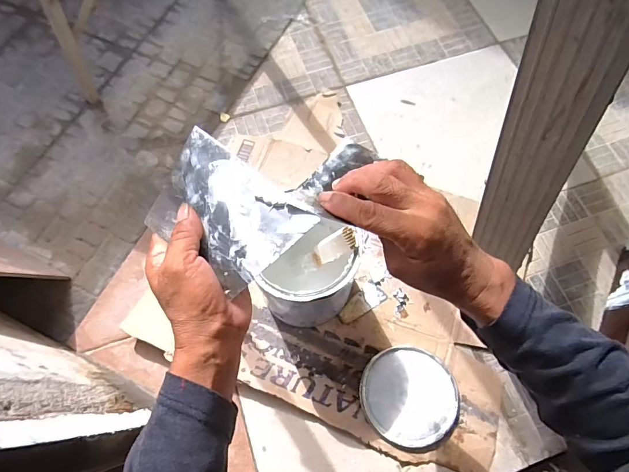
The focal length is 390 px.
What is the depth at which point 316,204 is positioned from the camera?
0.322 meters

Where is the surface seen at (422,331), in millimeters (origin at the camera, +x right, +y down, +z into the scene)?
(192, 171, 692)

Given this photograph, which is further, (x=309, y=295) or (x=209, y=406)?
(x=309, y=295)

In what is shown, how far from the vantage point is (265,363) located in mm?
660

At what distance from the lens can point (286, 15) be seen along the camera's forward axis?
1.018 metres

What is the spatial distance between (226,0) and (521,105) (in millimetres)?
966

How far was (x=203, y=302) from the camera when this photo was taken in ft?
0.970

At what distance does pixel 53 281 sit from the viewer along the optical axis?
71.4 centimetres

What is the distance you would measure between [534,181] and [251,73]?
72.4 cm

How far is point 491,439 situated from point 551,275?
32.4 centimetres

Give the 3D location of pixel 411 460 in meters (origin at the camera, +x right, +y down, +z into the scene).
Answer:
(0.152, 0.356, 0.613)

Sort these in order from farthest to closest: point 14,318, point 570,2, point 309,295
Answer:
point 14,318
point 309,295
point 570,2

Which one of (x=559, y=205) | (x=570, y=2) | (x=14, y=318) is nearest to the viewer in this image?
(x=570, y=2)

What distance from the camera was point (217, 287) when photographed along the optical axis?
1.002ft

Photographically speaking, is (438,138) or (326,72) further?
(326,72)

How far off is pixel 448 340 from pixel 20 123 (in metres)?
1.048

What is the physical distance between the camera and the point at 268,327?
69.2 cm

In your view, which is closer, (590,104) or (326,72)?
(590,104)

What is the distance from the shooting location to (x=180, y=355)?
11.57 inches

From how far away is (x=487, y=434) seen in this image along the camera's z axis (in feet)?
2.078

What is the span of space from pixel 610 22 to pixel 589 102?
0.072 m

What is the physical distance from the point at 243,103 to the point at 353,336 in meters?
0.581

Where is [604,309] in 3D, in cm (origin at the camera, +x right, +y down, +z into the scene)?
(52.0, 13.3, 69.8)
